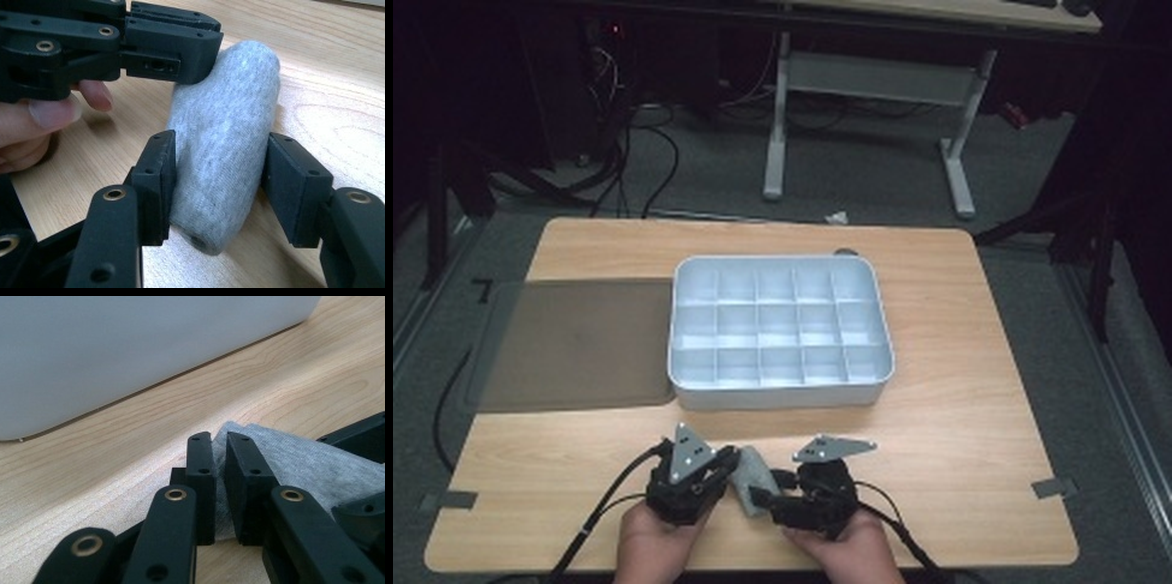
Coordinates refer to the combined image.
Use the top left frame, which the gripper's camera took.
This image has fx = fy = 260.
From the camera's viewpoint, the farther of the spot at <184, 46> and the sock at <223, 149> is the spot at <184, 46>.
Looking at the spot at <1, 222> and the spot at <130, 191>, what sits nearer the lens is the spot at <130, 191>.
The distance from the spot at <380, 180> to the sock at <223, 149> is six centimetres.
The spot at <206, 209> appears at a camera distance of eight centimetres.
The spot at <25, 149> has a depth from the camera of fifteen centimetres.
